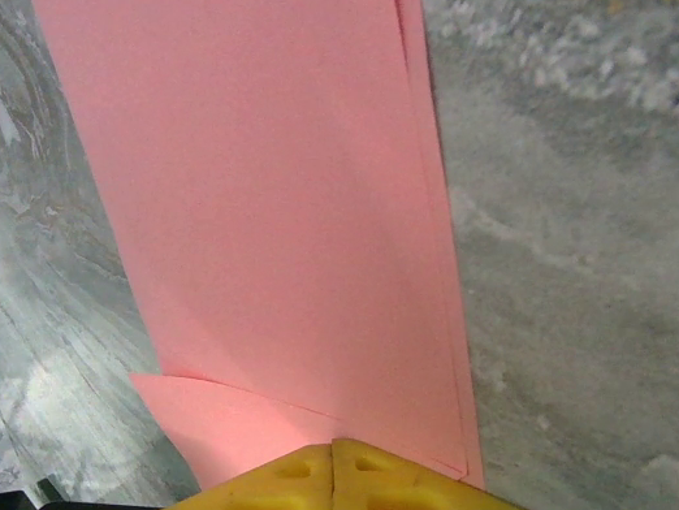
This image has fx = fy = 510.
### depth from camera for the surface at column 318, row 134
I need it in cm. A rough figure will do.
7 centimeters

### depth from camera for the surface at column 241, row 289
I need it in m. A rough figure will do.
0.10 meters

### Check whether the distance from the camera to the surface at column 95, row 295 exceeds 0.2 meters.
no

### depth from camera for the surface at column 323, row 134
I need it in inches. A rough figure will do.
3 inches

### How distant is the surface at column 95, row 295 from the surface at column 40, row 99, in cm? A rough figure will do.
6 centimeters

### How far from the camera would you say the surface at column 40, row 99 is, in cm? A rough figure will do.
15 centimeters

